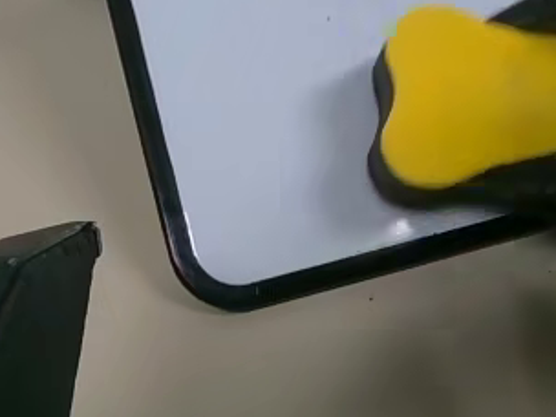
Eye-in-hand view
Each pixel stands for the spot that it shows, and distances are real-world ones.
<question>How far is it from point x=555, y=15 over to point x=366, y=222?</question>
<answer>About 2.0 in, straight-line.</answer>
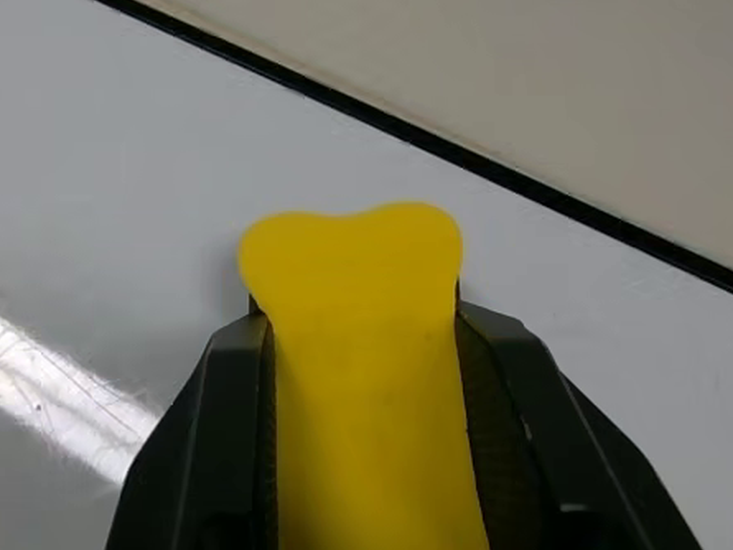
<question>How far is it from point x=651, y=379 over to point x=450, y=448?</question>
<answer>About 1.6 in, straight-line.</answer>
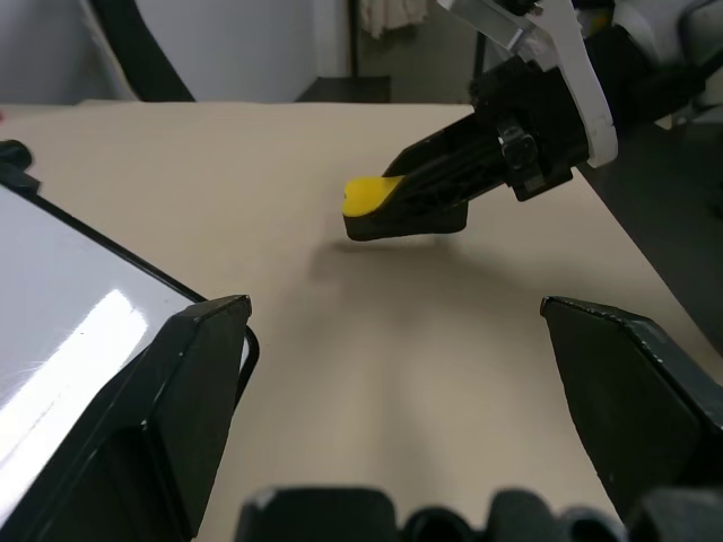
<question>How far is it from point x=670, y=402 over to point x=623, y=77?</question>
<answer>About 6.6 in, straight-line.</answer>
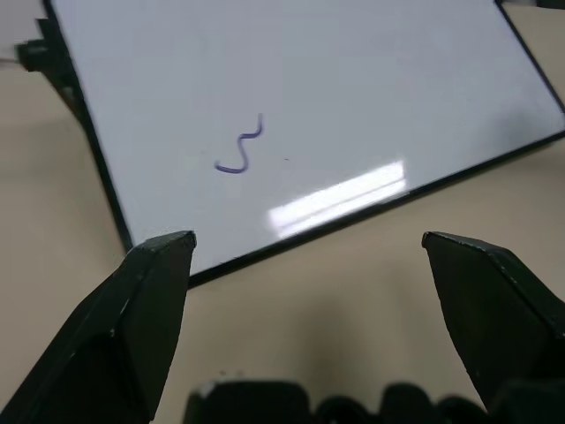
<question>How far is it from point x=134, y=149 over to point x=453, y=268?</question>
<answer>About 6.1 in, straight-line.</answer>
